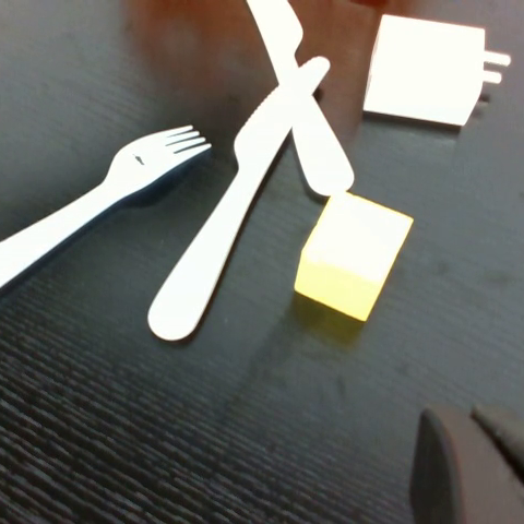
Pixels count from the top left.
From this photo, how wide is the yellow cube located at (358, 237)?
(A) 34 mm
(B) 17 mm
A
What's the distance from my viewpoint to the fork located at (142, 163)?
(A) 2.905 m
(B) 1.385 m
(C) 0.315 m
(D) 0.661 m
C
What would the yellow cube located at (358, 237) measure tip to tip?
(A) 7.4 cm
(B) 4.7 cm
B
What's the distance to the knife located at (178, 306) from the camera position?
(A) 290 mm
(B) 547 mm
A
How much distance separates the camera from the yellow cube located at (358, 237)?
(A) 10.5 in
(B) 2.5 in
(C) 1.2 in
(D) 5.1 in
A
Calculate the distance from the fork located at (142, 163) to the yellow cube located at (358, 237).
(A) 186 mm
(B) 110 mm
B
